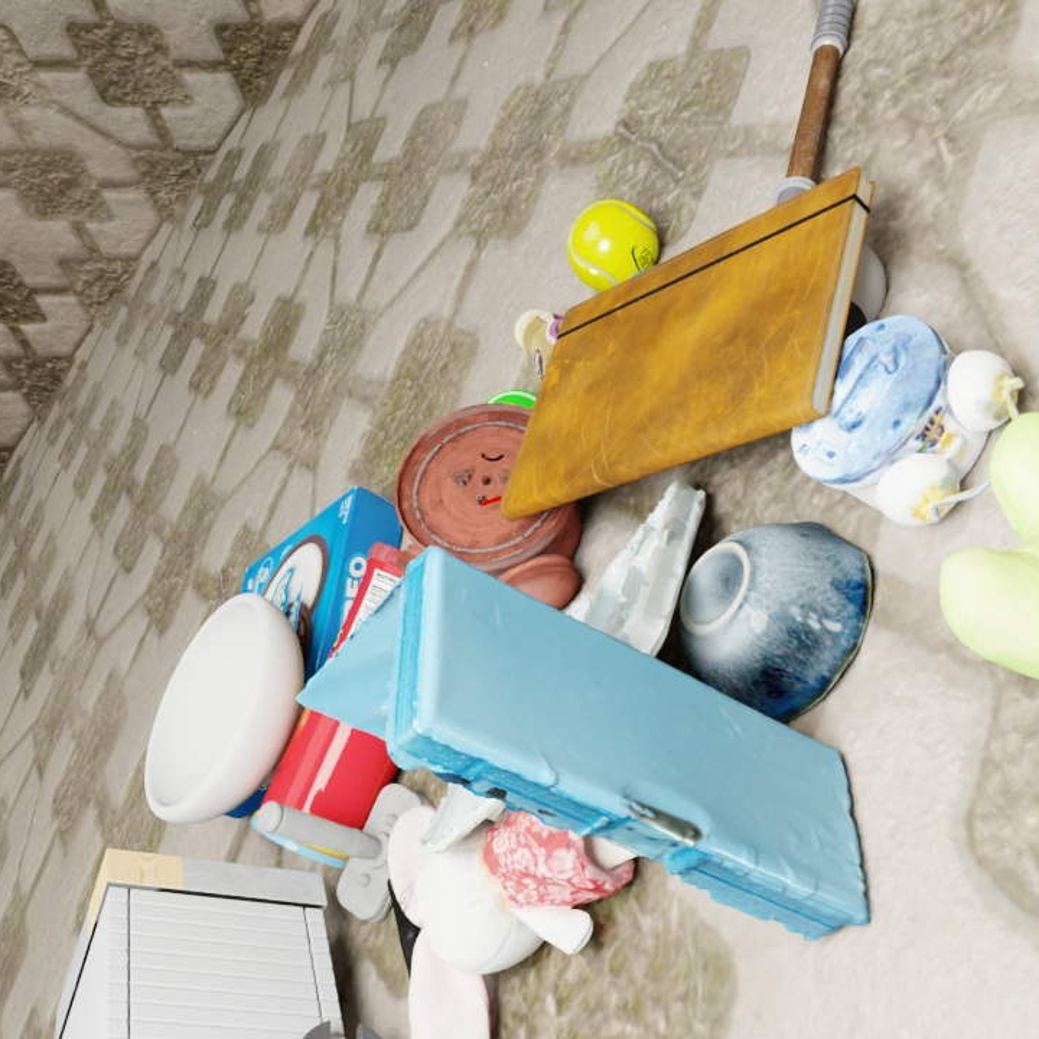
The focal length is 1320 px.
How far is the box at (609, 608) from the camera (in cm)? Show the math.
Edge pixels: (703, 514), (423, 846)
Physical span across the line of sight ~ 23.5 cm
Span in the image = sqrt((703 - 423)**2 + (846 - 514)**2) = 434 px
Depth = focal length * physical span / span in the image = 1320 * 23.5 / 434 = 71.5 cm
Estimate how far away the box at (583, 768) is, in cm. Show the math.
Edge pixels: (338, 649), (867, 916)
Physical span across the line of sight ~ 25.0 cm
Span in the image = sqrt((867 - 338)**2 + (916 - 649)**2) = 593 px
Depth = focal length * physical span / span in the image = 1320 * 25.0 / 593 = 55.6 cm
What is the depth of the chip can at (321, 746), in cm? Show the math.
Edge pixels: (402, 553), (276, 843)
Physical span across the line of sight ~ 22.3 cm
Span in the image = sqrt((402 - 276)**2 + (843 - 553)**2) = 316 px
Depth = focal length * physical span / span in the image = 1320 * 22.3 / 316 = 93.2 cm
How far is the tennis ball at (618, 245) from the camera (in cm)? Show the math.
Edge pixels: (566, 245), (660, 245)
Physical span across the line of sight ~ 6.8 cm
Span in the image = 660 - 566 = 94 px
Depth = focal length * physical span / span in the image = 1320 * 6.8 / 94 = 95.5 cm
